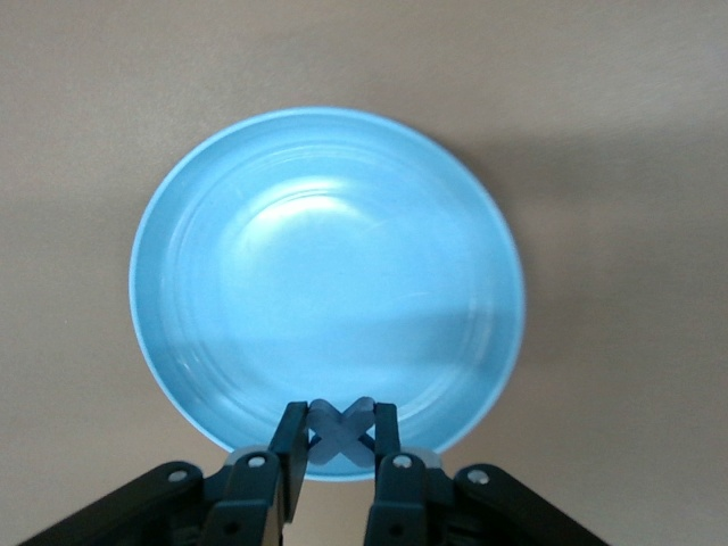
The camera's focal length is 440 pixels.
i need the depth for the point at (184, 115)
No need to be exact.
23 cm
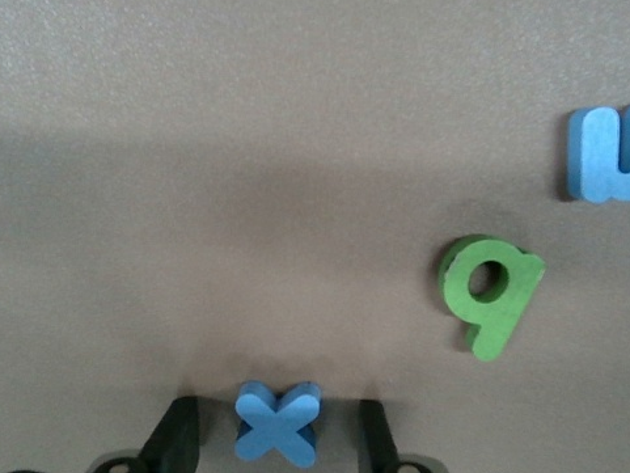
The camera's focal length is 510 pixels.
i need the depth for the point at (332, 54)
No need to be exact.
13 cm
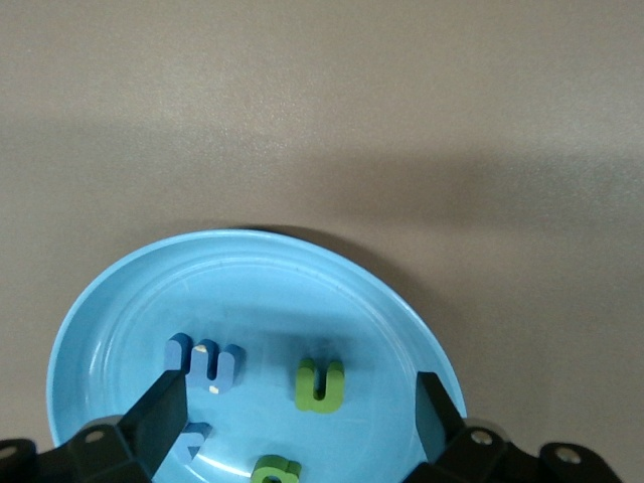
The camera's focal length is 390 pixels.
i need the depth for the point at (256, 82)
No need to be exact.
17 cm
